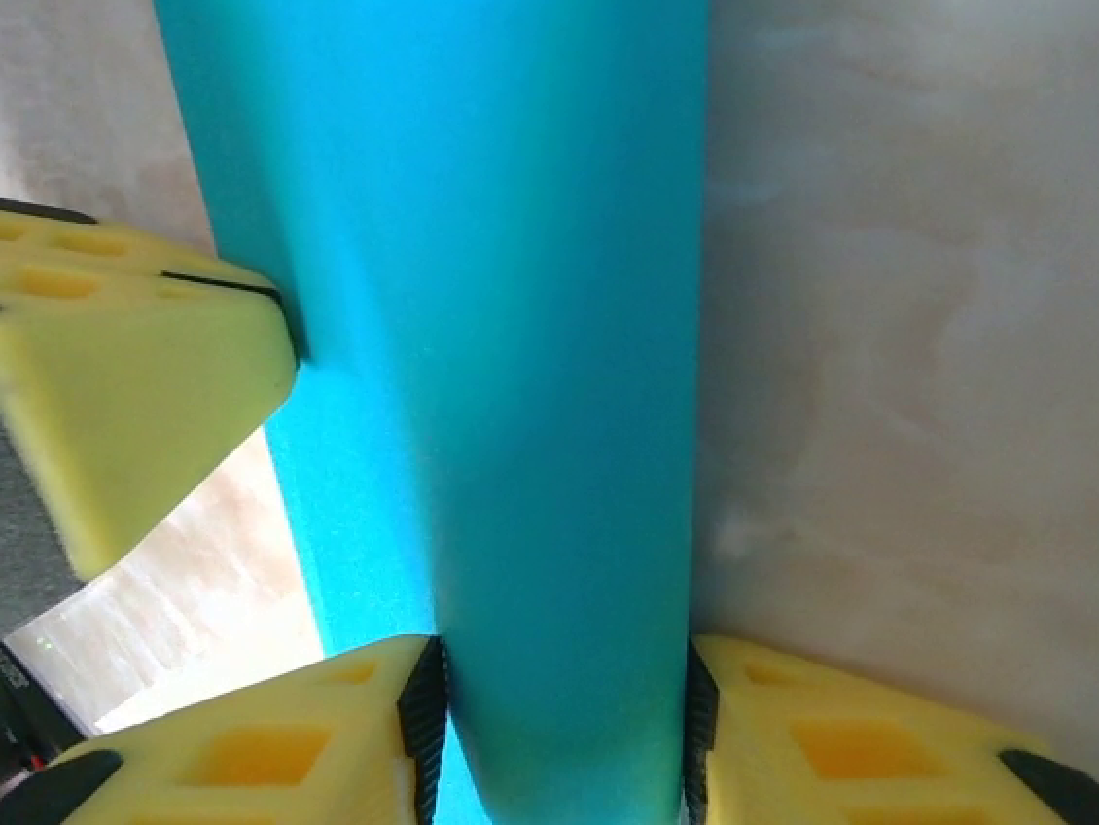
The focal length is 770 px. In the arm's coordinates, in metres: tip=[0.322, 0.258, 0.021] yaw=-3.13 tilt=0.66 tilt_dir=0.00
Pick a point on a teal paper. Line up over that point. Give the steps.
Teal paper: pixel (442, 106)
Spot straight below the gripper: (561, 671)
Gap right in the image: about -0.007 m
Gap up in the image: about 0.065 m
Image right, in the arm's axes = (cos(yaw), sin(yaw)) = (cos(-3.13), sin(-3.13)) = (-1.000, -0.012)
Image up, in the arm's axes = (-sin(yaw), cos(yaw)) = (0.012, -1.000)
Move = gap right * image right + gap up * image up = -0.007 * (-1.000, -0.012) + 0.065 * (0.012, -1.000) = (0.008, -0.065) m
New position = tip + move = (0.322, 0.258) + (0.008, -0.065) = (0.330, 0.193) m
Length of the move = sqrt(0.008^2 + (-0.065)^2) = 0.065 m
Lined up before the move (within 0.02 m)? 0.065 >= 0.02, so no
